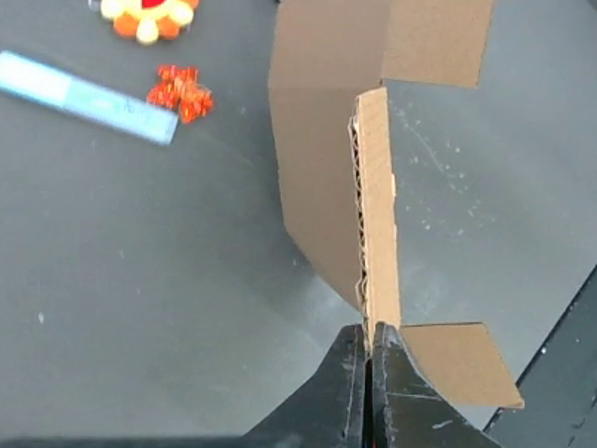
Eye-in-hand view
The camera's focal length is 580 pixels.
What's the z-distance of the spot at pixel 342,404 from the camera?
It's 91 mm away.
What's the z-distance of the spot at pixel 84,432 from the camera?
It's 371 mm away.
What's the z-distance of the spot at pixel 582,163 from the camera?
It's 499 mm away.
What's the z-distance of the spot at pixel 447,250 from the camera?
It's 450 mm away.
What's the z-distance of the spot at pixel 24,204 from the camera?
It's 402 mm away.
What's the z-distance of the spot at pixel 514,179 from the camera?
It's 481 mm away.
